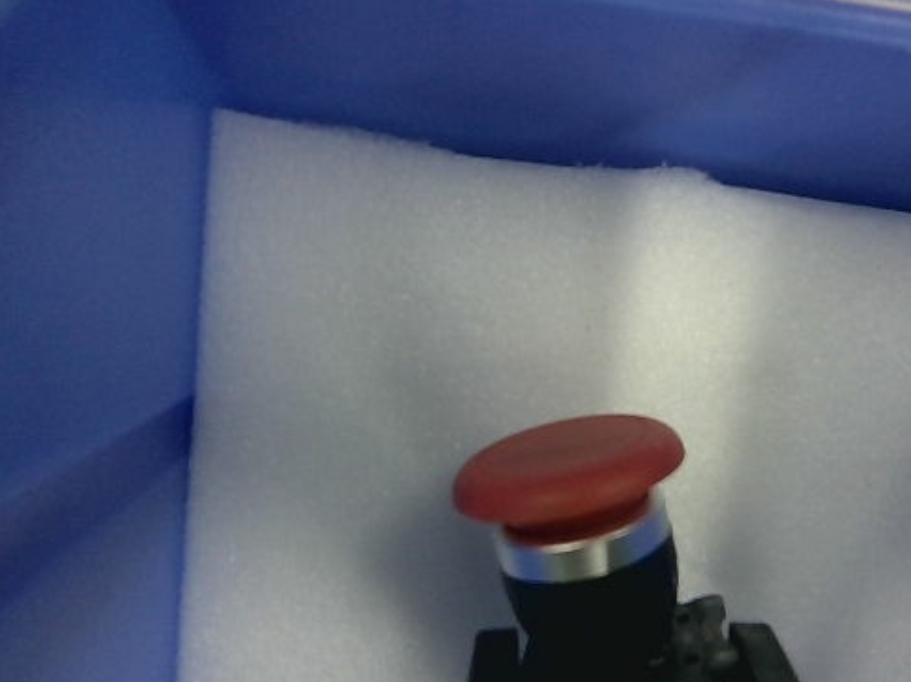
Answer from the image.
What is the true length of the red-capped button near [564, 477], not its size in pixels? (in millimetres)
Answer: About 38mm.
